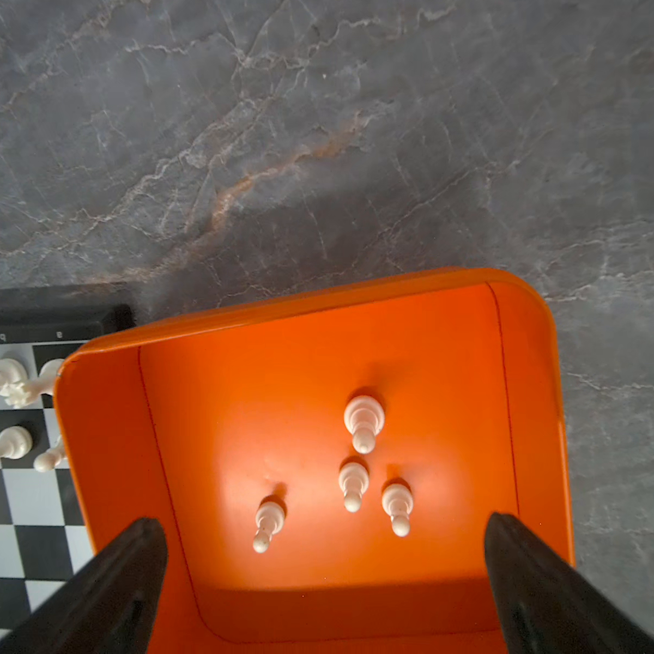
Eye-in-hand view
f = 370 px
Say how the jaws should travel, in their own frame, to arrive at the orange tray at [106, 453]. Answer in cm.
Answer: left by 9.3, then down by 3.2, then forward by 6.0
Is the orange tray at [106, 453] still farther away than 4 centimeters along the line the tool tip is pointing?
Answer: Yes
